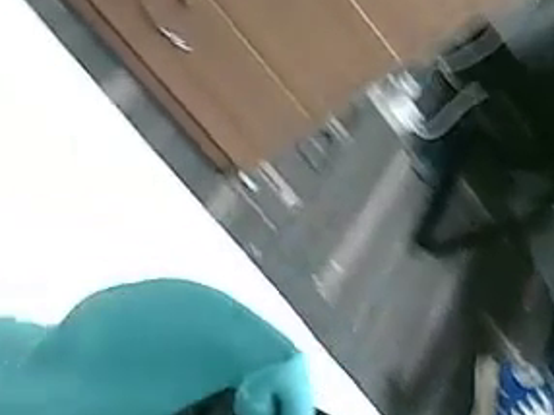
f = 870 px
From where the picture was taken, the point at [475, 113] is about 2.07 m away.
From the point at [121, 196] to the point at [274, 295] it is 0.10 m.
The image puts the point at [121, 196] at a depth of 0.45 m.
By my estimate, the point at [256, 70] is 1.39 m from the camera.
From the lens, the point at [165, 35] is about 1.44 m away.
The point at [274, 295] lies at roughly 0.49 m from the camera.
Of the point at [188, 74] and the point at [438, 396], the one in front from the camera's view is the point at [188, 74].
